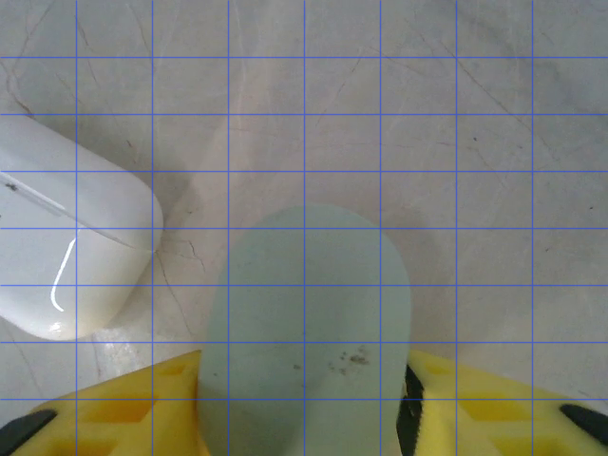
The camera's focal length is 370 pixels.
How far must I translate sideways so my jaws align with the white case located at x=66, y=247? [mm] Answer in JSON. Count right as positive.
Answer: {"right_mm": -54}
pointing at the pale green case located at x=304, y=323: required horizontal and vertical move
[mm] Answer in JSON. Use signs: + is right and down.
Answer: {"right_mm": 0, "down_mm": -24}
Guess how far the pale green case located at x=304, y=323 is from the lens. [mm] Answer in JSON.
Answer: {"value_mm": 72}
